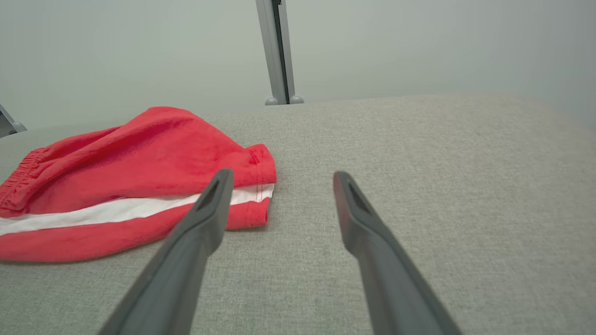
Say the depth of the surface at <286, 167>.
(A) 58 millimeters
(B) 277 millimeters
(C) 98 millimeters
(D) 165 millimeters
-> B
Could you tell me how far apart the surface at <286, 167> and the surface at <356, 86> really are?
(A) 279 millimeters
(B) 469 millimeters
(C) 789 millimeters
-> B
How much distance separates the camera from the surface at <150, 133>?
(A) 1092 millimeters
(B) 2232 millimeters
(C) 261 millimeters
(D) 534 millimeters
-> C
Distance of the surface at <356, 86> from the lens?
(A) 663 millimeters
(B) 930 millimeters
-> A
How much distance separates the camera from the surface at <155, 227>?
(A) 208 millimeters
(B) 293 millimeters
-> A
How far away does the surface at <413, 54> sit from the point where this was shot?
(A) 899 millimeters
(B) 601 millimeters
-> B
